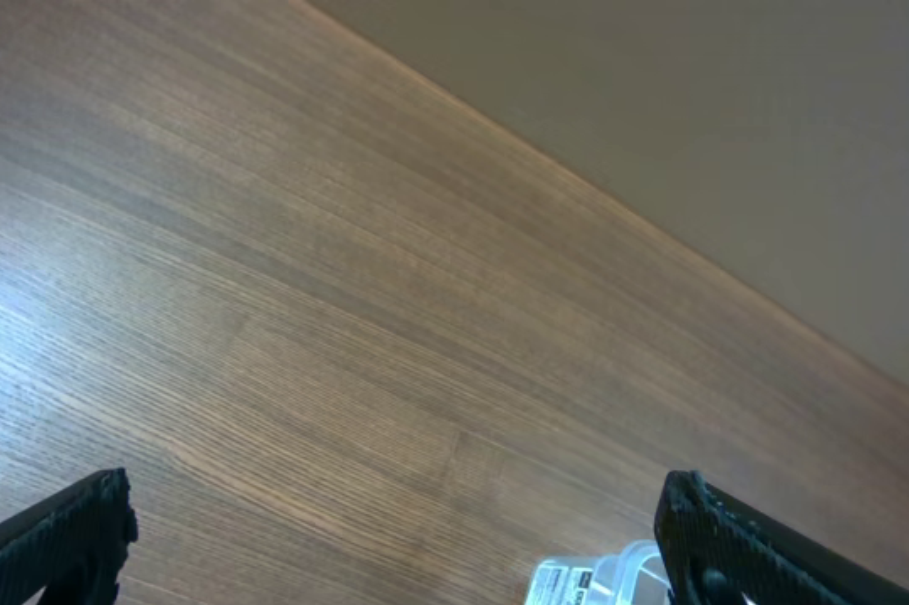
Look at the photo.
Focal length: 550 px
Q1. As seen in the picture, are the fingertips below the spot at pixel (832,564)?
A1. no

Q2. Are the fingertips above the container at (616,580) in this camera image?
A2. yes

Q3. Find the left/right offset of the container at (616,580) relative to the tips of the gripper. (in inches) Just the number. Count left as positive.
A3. -4.5

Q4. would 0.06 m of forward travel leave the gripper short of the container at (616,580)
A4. yes

